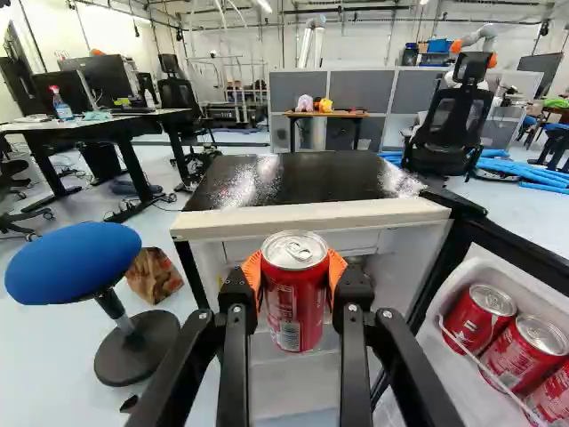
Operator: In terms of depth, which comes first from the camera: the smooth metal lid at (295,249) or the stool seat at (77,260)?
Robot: The smooth metal lid
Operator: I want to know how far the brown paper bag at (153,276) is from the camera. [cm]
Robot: 105.1 centimeters
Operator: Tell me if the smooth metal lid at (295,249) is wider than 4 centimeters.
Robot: Yes
